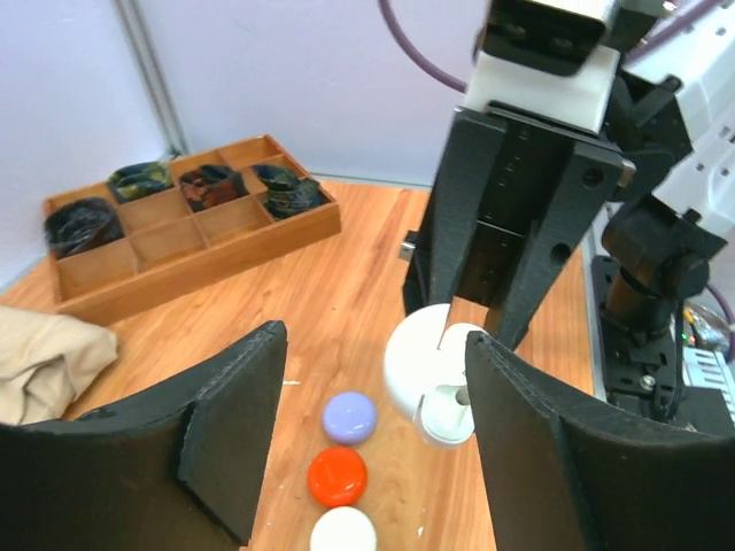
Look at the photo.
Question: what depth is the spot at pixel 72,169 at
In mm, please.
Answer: 677 mm

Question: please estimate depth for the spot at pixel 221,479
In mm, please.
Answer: 92 mm

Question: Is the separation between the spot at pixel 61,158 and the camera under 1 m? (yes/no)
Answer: yes

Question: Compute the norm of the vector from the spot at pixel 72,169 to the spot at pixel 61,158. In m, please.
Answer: 0.024 m

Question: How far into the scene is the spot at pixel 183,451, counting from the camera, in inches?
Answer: 2.9 in

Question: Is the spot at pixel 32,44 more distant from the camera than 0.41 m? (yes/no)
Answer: yes

